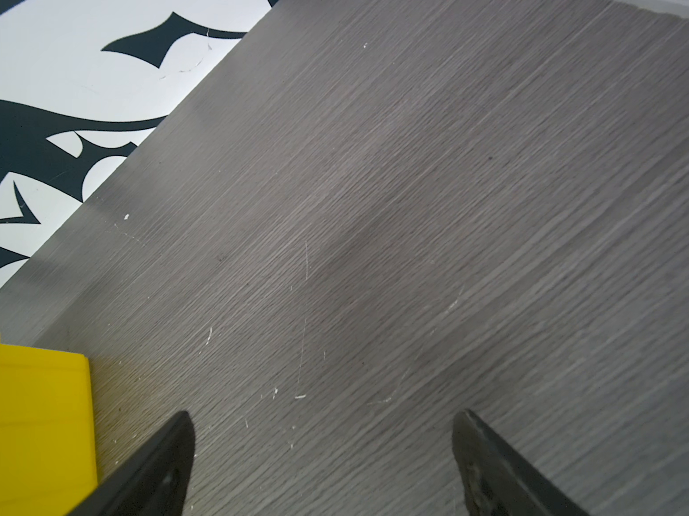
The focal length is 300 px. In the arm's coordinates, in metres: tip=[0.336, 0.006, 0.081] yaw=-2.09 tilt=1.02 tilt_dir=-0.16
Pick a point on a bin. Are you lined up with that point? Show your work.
Bin: at (6, 411)
Going straight down, the gripper lands at: (391, 413)
Gap right in the image ≈ -0.239 m
Gap up in the image ≈ 0.001 m
Image right, in the arm's axes = (cos(yaw), sin(yaw)) = (cos(-2.09), sin(-2.09)) = (-0.496, -0.868)
Image up, in the arm's axes = (-sin(yaw), cos(yaw)) = (0.868, -0.496)
Move = gap right × image right + gap up × image up = -0.239 × (-0.496, -0.868) + 0.001 × (0.868, -0.496) = (0.119, 0.207) m
New position = tip + move = (0.336, 0.006) + (0.119, 0.207) = (0.455, 0.213) m
Distance to move = √(0.119² + 0.207²) = 0.239 m
Lined up (within 0.02 m)? 0.239 ≥ 0.02, so no
